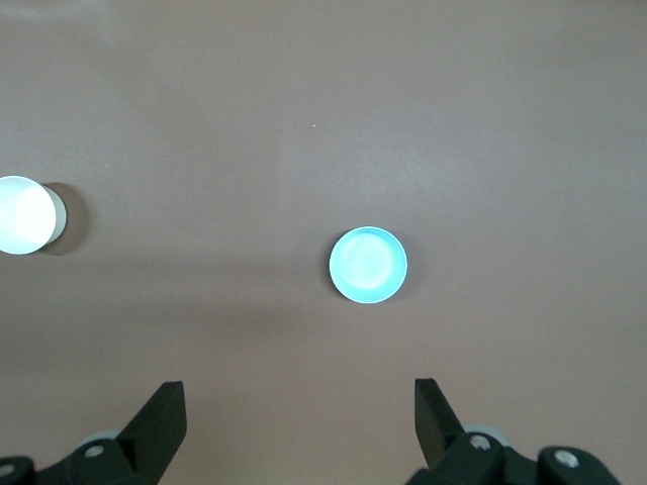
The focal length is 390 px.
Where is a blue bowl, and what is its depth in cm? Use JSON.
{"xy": [368, 265], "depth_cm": 64.3}
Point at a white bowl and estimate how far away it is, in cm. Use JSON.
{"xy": [25, 213], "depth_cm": 61.5}
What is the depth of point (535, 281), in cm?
65.4
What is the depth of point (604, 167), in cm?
63.8
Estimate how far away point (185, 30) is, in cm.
62.3
